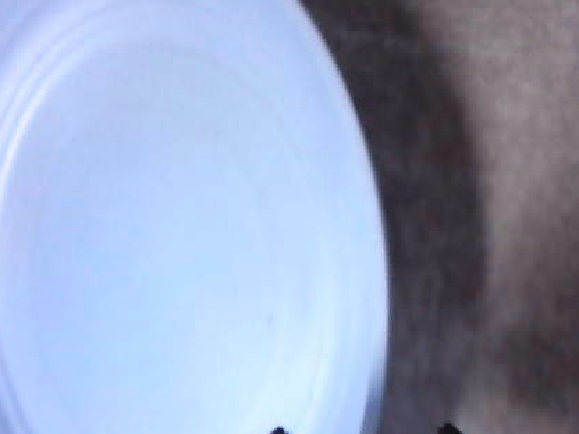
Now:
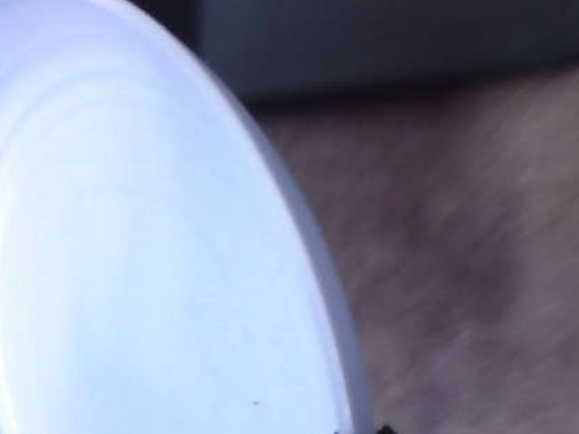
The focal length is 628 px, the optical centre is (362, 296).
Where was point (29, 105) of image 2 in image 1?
out of view
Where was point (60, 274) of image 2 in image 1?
out of view
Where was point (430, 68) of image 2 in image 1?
out of view
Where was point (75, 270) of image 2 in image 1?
out of view
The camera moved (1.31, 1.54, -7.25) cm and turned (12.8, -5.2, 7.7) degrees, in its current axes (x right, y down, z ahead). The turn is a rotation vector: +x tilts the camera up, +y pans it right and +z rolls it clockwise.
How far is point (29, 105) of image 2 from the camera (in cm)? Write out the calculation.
In image 1: out of view, so can't triangulate
Estimated depth ≈ 16.9 cm
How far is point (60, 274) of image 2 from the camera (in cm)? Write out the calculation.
In image 1: out of view, so can't triangulate
Estimated depth ≈ 19.0 cm
